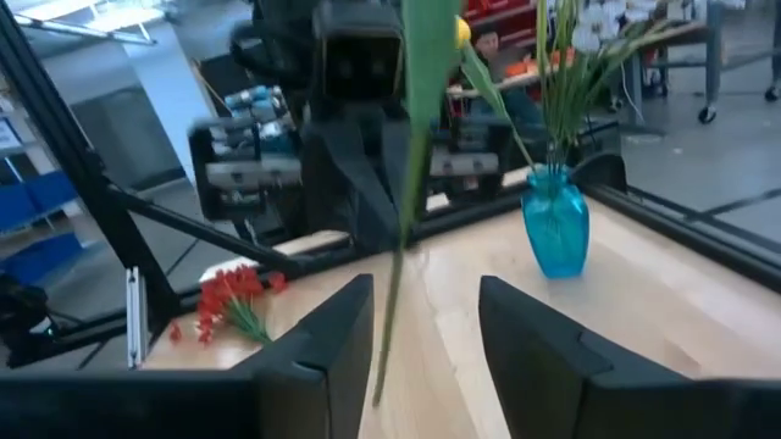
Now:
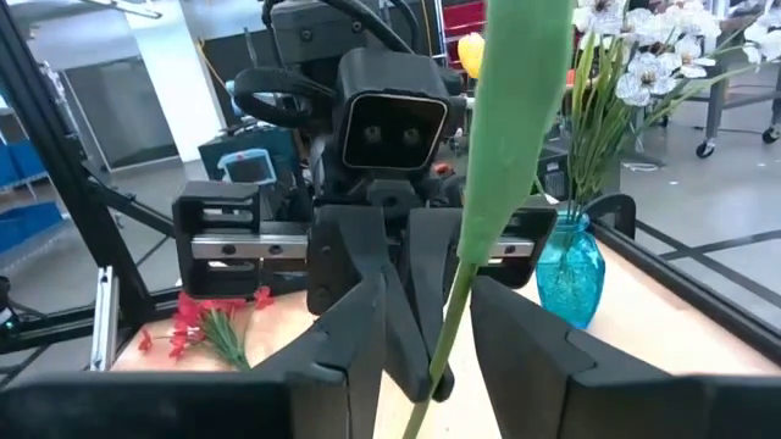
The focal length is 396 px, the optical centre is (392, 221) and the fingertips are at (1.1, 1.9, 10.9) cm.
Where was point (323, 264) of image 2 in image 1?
[315, 177]
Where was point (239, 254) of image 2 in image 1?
[246, 181]
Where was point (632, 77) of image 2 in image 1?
[583, 27]
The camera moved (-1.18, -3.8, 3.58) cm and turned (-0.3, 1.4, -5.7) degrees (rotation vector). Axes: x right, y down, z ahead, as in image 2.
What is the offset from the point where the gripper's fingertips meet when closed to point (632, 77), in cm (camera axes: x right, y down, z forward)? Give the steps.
Match in image 1: (583, 27)
Lens distortion: small
With the camera's turn undone = (583, 27) rotated by (0.3, -1.4, 5.7) degrees = (590, 46)
Shift in x = 590 − 632 = -42 px
Pixels from centre = 590 − 392 = 198 px
Depth = (focal length × move right − pixels from centre × move ahead) / shift = (396 × (-1.18) − 198 × 3.58) / (-42) = (-467.28 − 708.84) / (-42) = -1176.12 / (-42) = 28.0 cm
Right of the camera ≈ 17.2 cm
Down from the camera ≈ -10.3 cm
From the fingertips = (right, down, depth) − fingertips = (17.2, -10.3, 28.0) − (1.1, 1.9, 10.9) = (16.1, -12.2, 17.1) cm
Would closing now pinch that exact spot? no
